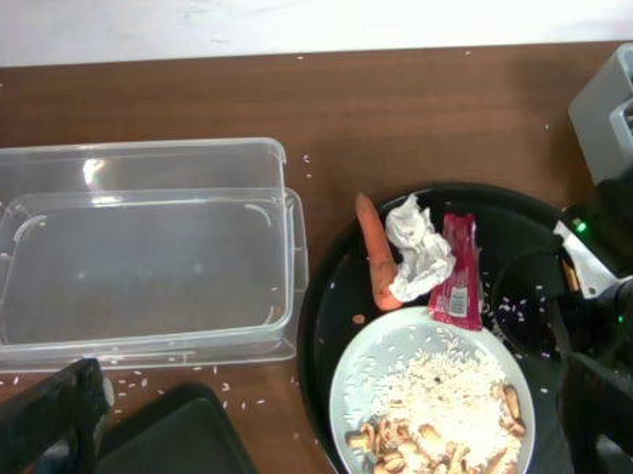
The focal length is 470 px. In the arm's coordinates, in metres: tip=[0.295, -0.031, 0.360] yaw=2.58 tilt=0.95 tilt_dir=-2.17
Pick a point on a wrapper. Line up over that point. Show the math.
Wrapper: at (458, 268)
Spot straight below the gripper: (315, 446)
Gap right in the picture ≈ 0.144 m
Gap up in the picture ≈ 0.166 m
Picture right, in the arm's axes = (cos(yaw), sin(yaw)) = (cos(2.58), sin(2.58)) = (-0.846, 0.533)
Picture up, in the arm's axes = (-sin(yaw), cos(yaw)) = (-0.533, -0.846)
Move = gap right × picture right + gap up × picture up = 0.144 × (-0.846, 0.533) + 0.166 × (-0.533, -0.846) = (-0.210, -0.064) m
Target = tip + move = (0.295, -0.031) + (-0.210, -0.064) = (0.085, -0.095) m
Distance to move = √((-0.210)² + (-0.064)²) = 0.220 m
Lined up before the move (within 0.02 m)? 0.220 ≥ 0.02, so no
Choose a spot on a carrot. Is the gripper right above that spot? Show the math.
Carrot: at (375, 245)
Spot straight below the gripper: (315, 446)
Gap right in the picture ≈ 0.057 m
Gap up in the picture ≈ 0.186 m
Picture right, in the arm's axes = (cos(yaw), sin(yaw)) = (cos(2.58), sin(2.58)) = (-0.846, 0.533)
Picture up, in the arm's axes = (-sin(yaw), cos(yaw)) = (-0.533, -0.846)
Move = gap right × picture right + gap up × picture up = 0.057 × (-0.846, 0.533) + 0.186 × (-0.533, -0.846) = (-0.147, -0.127) m
Target = tip + move = (0.295, -0.031) + (-0.147, -0.127) = (0.148, -0.158) m
Distance to move = √((-0.147)² + (-0.127)²) = 0.194 m
Lined up (within 0.02 m)? 0.194 ≥ 0.02, so no
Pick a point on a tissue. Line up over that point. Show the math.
Tissue: at (417, 245)
Spot straight below the gripper: (315, 446)
Gap right in the picture ≈ 0.102 m
Gap up in the picture ≈ 0.191 m
Picture right, in the arm's axes = (cos(yaw), sin(yaw)) = (cos(2.58), sin(2.58)) = (-0.846, 0.533)
Picture up, in the arm's axes = (-sin(yaw), cos(yaw)) = (-0.533, -0.846)
Move = gap right × picture right + gap up × picture up = 0.102 × (-0.846, 0.533) + 0.191 × (-0.533, -0.846) = (-0.188, -0.107) m
Target = tip + move = (0.295, -0.031) + (-0.188, -0.107) = (0.107, -0.138) m
Distance to move = √((-0.188)² + (-0.107)²) = 0.216 m
Lined up before the move (within 0.02 m)? 0.216 ≥ 0.02, so no
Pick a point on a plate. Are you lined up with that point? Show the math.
Plate: at (434, 403)
Spot straight below the gripper: (315, 446)
Gap right in the picture ≈ 0.110 m
Gap up in the picture ≈ 0.037 m
Picture right, in the arm's axes = (cos(yaw), sin(yaw)) = (cos(2.58), sin(2.58)) = (-0.846, 0.533)
Picture up, in the arm's axes = (-sin(yaw), cos(yaw)) = (-0.533, -0.846)
Move = gap right × picture right + gap up × picture up = 0.110 × (-0.846, 0.533) + 0.037 × (-0.533, -0.846) = (-0.113, 0.027) m
Target = tip + move = (0.295, -0.031) + (-0.113, 0.027) = (0.182, -0.004) m
Distance to move = √((-0.113)² + 0.027²) = 0.116 m
Lined up (within 0.02 m)? 0.116 ≥ 0.02, so no
